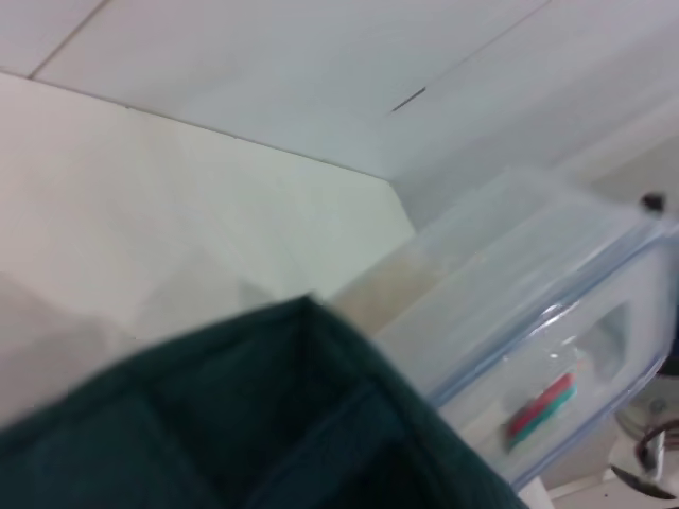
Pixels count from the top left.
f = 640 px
Question: Would you say the spot at pixel (145, 87) sits under 100 centimetres away from the camera? Return a boolean.
Answer: true

Question: Find the distance between the spot at pixel (205, 111) and the camera.
Answer: Maybe 54.9 centimetres.

Question: From the camera, how far is the spot at pixel (267, 103)?
Answer: 57.7 centimetres from the camera.

Question: Compared with the spot at pixel (97, 222), is the spot at pixel (265, 47) closer to the camera? Return a boolean.
Answer: false

Question: Is it the case that the spot at pixel (467, 64) is closer to the camera than the spot at pixel (521, 157)? Return a boolean.
Answer: true

Question: The spot at pixel (467, 64) to the spot at pixel (205, 111), how far?
Answer: It's about 28.0 centimetres.

